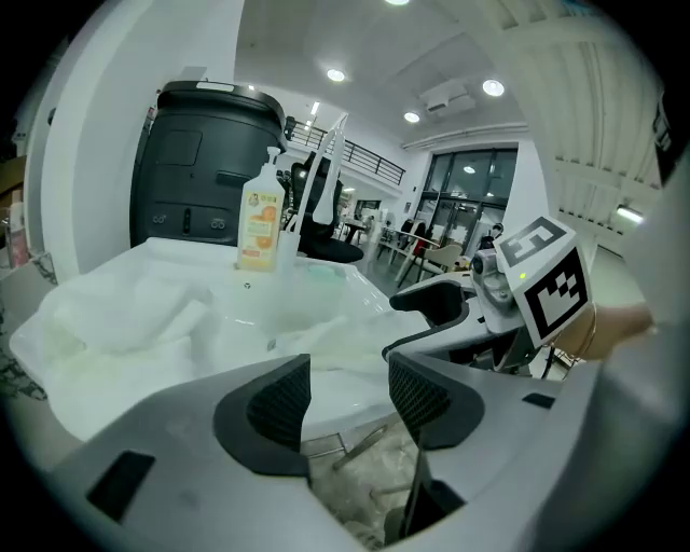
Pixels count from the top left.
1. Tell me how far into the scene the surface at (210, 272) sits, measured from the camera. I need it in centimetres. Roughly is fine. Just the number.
34
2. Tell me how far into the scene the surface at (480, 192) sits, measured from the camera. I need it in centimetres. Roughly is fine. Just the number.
383
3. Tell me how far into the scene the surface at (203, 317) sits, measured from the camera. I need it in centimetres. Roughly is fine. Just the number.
23
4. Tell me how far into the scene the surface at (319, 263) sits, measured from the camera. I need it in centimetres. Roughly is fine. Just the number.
51
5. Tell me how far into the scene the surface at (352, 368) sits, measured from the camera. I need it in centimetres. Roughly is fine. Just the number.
20
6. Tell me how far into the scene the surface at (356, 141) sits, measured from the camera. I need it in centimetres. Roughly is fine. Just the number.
491
